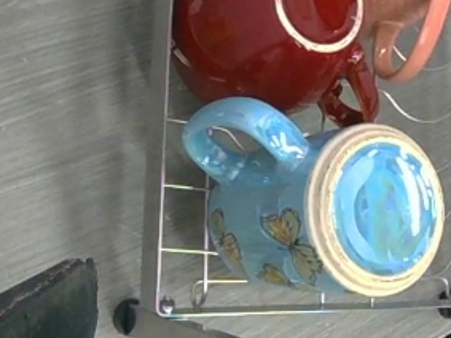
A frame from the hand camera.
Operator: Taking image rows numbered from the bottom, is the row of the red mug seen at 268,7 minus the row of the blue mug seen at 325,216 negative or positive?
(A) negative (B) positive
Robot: B
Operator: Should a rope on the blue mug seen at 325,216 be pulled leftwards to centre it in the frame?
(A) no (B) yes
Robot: B
